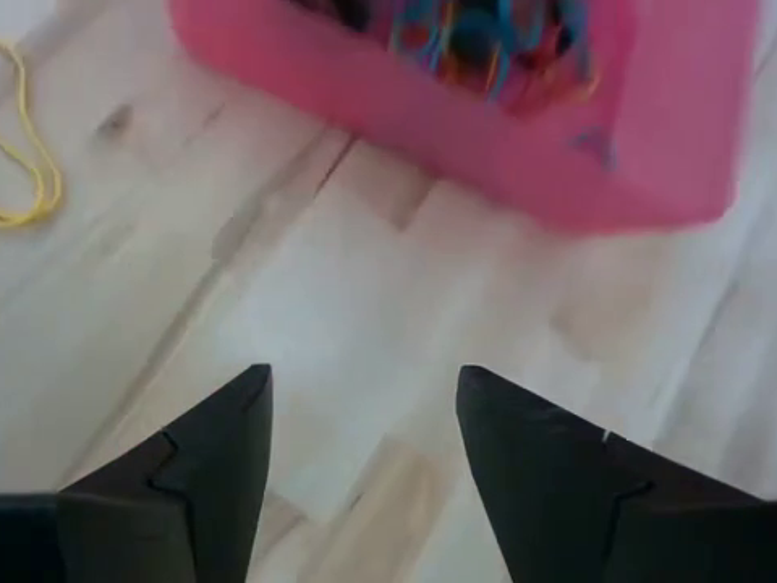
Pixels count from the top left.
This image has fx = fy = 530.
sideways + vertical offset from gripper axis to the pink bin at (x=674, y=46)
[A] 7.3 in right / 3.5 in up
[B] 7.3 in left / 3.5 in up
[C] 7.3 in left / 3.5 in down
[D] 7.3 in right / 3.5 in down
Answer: A
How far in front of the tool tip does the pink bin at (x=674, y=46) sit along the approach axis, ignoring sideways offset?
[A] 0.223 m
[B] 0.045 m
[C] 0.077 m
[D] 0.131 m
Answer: A
